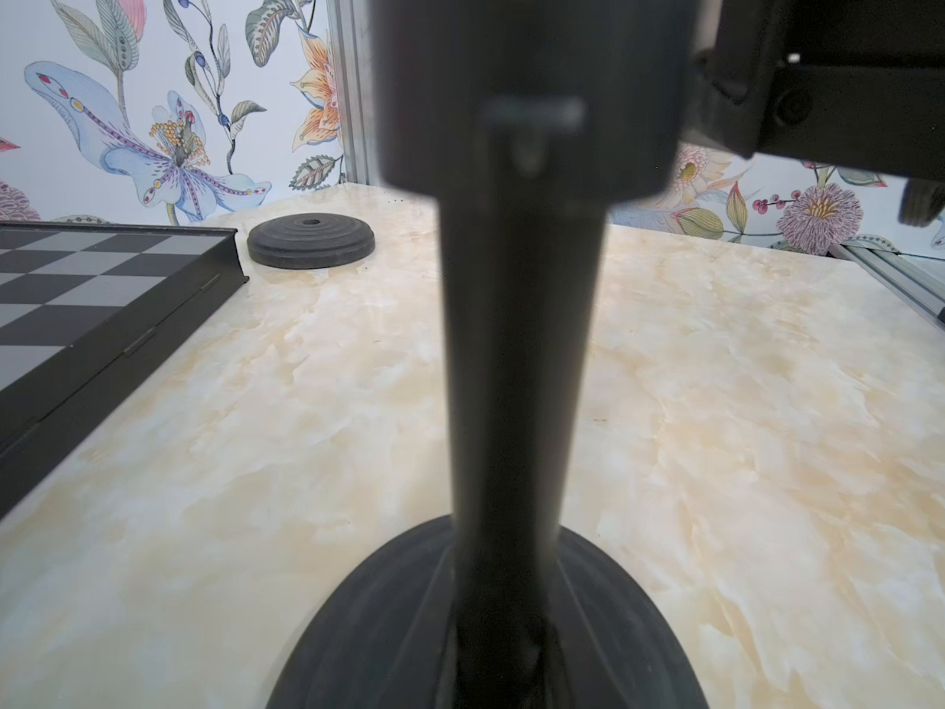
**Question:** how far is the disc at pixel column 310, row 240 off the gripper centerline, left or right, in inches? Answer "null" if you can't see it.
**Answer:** left 6.6 inches

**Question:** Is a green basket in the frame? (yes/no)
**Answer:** no

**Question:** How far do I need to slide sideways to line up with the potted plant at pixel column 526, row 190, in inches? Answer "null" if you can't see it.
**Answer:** null

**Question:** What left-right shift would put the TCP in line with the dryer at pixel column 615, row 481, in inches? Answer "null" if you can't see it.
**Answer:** null

